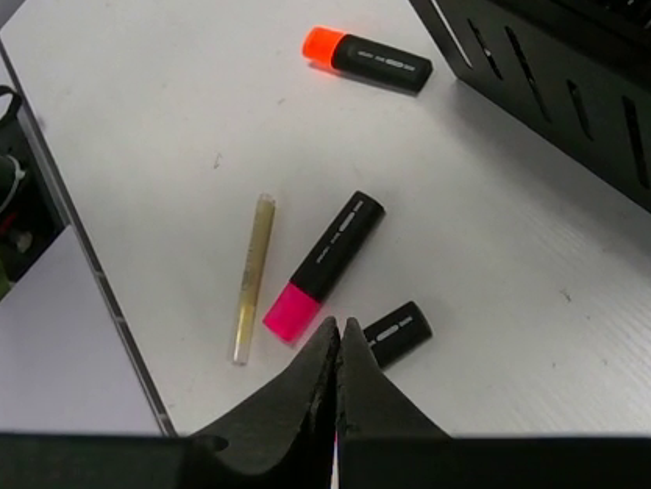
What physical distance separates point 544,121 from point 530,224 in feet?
0.186

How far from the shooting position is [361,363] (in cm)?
11.4

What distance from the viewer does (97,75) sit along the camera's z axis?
625 millimetres

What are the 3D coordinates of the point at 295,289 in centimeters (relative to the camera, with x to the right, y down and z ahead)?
(-1.8, 2.9, 38.7)

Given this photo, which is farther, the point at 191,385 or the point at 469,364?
the point at 191,385

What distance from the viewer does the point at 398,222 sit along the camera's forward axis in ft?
1.255

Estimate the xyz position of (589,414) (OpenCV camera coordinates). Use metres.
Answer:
(0.129, 0.083, 0.288)

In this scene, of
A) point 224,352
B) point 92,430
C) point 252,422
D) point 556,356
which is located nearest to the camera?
point 252,422

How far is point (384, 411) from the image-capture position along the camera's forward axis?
0.089 metres

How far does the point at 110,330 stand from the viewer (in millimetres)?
485

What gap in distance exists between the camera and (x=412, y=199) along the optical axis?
38.3cm

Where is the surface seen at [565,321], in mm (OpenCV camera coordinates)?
(125, 40, 309)

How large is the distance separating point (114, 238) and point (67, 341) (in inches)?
3.62

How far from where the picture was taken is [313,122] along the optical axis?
451mm

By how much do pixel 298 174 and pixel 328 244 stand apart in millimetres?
75

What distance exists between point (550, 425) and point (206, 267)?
0.266 metres

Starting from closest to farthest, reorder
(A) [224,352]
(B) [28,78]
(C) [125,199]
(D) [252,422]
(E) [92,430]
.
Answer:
(D) [252,422], (A) [224,352], (E) [92,430], (C) [125,199], (B) [28,78]

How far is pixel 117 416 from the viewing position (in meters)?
0.450

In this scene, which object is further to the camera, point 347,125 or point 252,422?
point 347,125

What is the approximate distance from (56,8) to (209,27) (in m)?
0.272

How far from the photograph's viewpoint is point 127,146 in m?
0.559

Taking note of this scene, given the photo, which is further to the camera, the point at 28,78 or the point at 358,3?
the point at 28,78

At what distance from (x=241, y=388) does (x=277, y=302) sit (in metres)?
0.063
